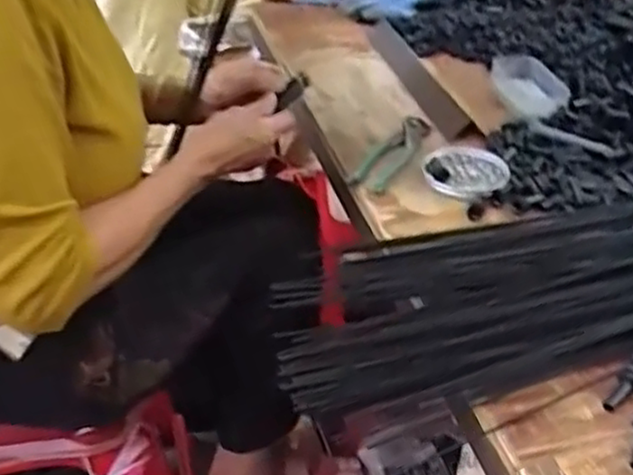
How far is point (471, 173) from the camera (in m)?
0.77
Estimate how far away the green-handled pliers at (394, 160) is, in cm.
79.4
